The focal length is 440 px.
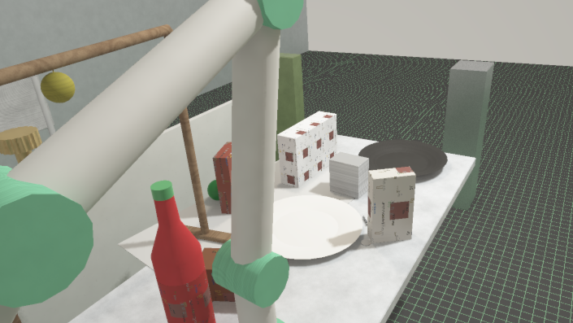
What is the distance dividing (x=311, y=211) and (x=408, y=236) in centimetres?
24.5

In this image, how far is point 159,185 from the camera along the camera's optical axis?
0.621m

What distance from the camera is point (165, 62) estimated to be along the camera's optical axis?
1.290 feet

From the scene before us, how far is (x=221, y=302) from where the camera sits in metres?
0.823

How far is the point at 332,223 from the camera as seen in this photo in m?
1.027

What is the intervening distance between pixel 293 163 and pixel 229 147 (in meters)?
0.187

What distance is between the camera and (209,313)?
0.705 metres

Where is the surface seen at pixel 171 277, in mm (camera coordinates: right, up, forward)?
(-170, -171, 642)

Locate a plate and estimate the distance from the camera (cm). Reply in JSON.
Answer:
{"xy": [405, 155], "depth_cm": 133.2}

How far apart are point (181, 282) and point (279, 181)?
0.625m

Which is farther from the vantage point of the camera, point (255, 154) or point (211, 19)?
point (255, 154)

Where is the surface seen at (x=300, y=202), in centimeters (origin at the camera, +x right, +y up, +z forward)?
(3.6, -10.4, 111.3)

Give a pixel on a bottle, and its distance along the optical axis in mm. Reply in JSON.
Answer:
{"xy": [181, 277], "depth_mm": 645}

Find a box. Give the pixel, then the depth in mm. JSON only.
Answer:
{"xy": [306, 148], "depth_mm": 1195}

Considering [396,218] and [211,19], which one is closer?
[211,19]

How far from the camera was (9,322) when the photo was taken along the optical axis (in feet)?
1.033

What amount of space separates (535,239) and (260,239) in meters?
1.786

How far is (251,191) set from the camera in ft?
1.871

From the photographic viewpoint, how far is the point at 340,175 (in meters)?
1.134
